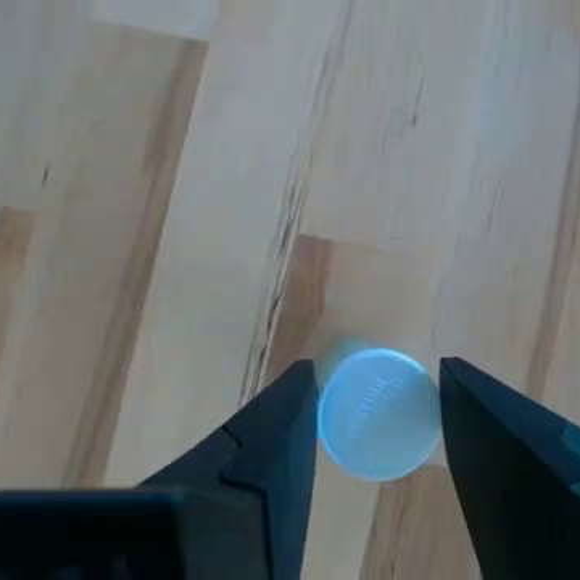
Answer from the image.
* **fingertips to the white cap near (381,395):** 0.004 metres
